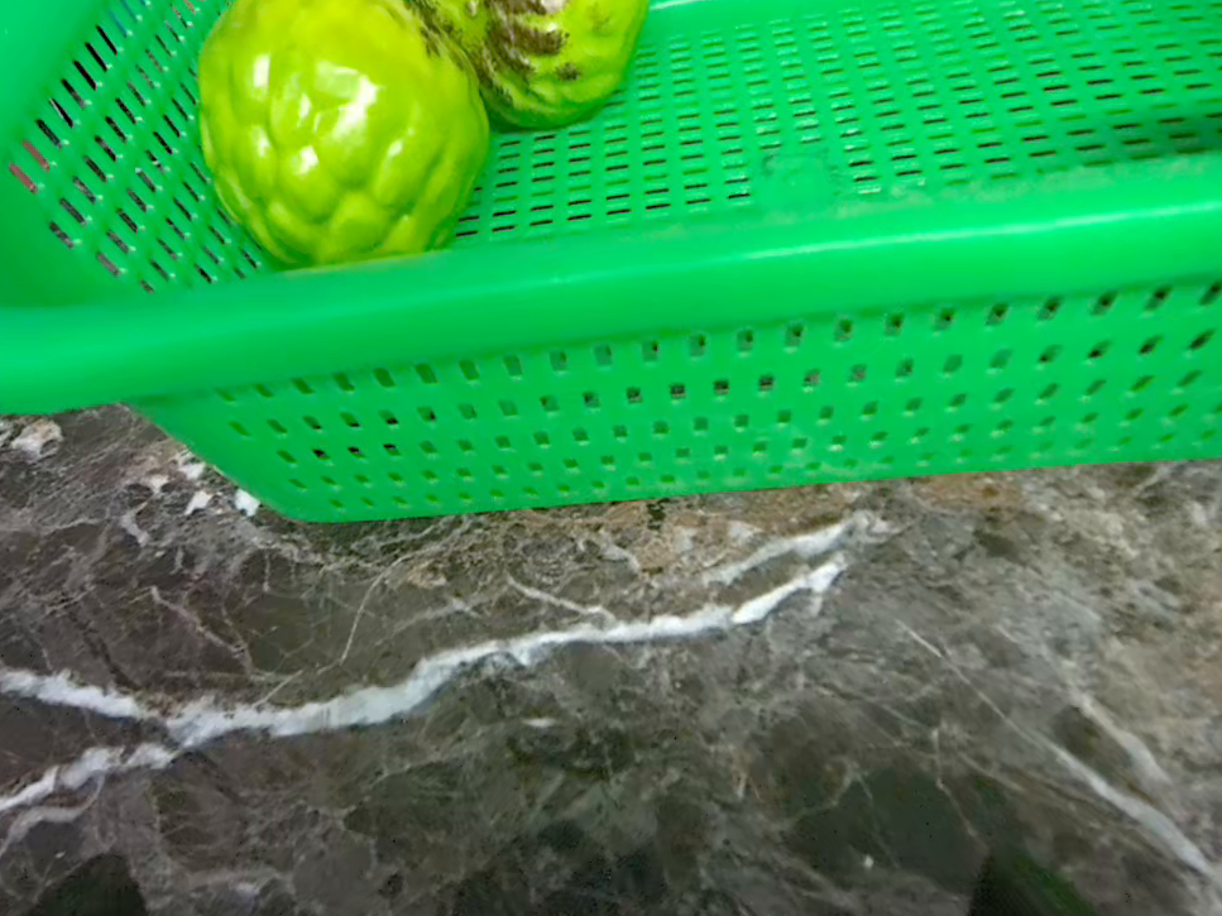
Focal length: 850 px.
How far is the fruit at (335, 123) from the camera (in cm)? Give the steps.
True span ≈ 6.2 cm
Opposite edges: (239, 220), (427, 31)
Span in the image = √((427 − 239)² + (220 − 31)²) = 267 px
Depth = focal length × true span ÷ span in the image = 850 × 6.2 ÷ 267 = 19.7 cm
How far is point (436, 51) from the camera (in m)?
0.206
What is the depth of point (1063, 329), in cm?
13.2
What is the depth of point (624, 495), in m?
0.187
